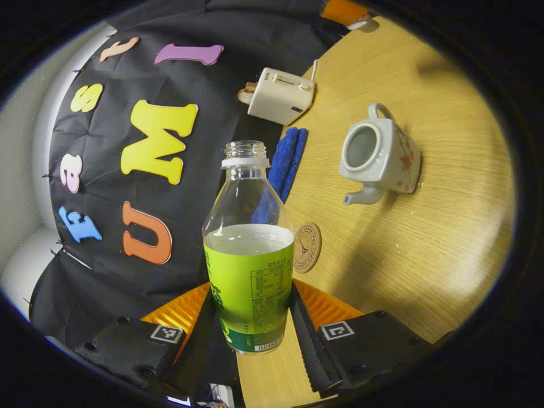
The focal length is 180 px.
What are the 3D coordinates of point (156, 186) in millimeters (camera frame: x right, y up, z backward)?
(-406, 73, -543)

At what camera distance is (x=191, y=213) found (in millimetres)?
590

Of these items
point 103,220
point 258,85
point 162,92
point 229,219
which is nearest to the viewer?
point 229,219

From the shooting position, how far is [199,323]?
0.246ft

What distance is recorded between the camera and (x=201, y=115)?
496 mm

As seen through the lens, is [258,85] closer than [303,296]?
No

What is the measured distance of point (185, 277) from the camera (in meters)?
0.656

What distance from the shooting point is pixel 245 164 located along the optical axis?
3.77 inches

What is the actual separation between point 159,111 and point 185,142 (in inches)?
6.83

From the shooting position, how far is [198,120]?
19.67 inches

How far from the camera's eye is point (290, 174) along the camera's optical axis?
40.7cm

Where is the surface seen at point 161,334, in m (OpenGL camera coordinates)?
(-0.047, -0.068, -0.049)

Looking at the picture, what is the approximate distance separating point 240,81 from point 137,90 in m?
0.399

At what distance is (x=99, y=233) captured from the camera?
547mm

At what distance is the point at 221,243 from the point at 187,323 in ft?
0.184

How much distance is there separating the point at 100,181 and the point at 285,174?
2.365 feet

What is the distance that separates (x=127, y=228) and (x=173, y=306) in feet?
2.371

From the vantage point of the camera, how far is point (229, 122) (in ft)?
1.706

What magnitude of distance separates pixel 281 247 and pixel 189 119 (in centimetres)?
58.9

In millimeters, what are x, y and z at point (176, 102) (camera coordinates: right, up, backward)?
(-309, 400, -461)

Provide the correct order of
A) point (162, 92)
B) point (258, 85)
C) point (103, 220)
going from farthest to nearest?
point (103, 220)
point (162, 92)
point (258, 85)

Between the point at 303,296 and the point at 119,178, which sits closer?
the point at 303,296

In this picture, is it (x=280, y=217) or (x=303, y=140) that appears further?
(x=303, y=140)
